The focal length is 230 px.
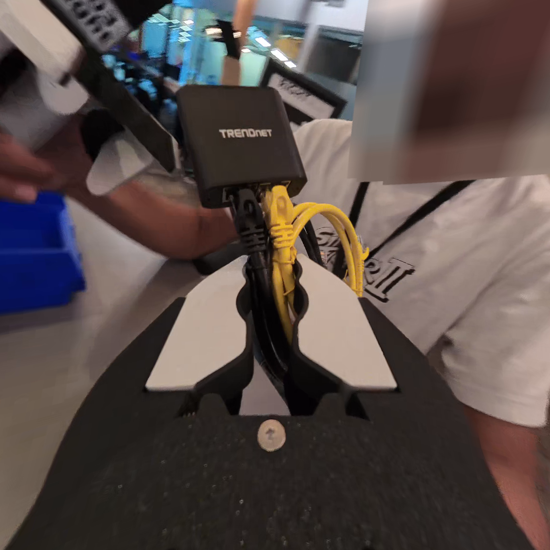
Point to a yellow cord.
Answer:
(280, 220)

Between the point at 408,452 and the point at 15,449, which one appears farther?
the point at 15,449

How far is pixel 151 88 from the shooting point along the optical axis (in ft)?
11.731

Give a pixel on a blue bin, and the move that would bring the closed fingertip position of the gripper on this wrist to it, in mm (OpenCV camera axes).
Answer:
[29,253], offset (-261, -14, 104)

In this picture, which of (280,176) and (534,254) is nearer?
(280,176)

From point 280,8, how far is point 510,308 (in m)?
5.421

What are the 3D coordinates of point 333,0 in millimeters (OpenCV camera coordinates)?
(829, -3892, 3267)

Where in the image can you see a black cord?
[250, 226]

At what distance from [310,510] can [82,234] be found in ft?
1.850

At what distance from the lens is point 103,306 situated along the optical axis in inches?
13.57

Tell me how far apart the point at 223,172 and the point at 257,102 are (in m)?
0.043

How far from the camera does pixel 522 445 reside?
0.833 feet

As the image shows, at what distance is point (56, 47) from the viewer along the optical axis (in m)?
0.079

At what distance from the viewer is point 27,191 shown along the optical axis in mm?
158

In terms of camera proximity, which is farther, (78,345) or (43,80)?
(78,345)

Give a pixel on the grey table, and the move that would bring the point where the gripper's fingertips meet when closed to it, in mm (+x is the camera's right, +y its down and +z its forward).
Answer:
[89, 327], offset (-251, 81, 170)

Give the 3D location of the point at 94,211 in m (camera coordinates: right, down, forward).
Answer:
(-0.235, -0.082, 0.301)

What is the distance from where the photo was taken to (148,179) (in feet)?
7.727

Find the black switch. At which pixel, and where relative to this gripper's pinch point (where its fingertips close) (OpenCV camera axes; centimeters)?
[238, 143], offset (-1.5, -5.0, -3.9)

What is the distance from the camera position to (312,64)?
3.782 meters

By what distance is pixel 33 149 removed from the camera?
0.149m

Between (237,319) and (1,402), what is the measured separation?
30.9 centimetres
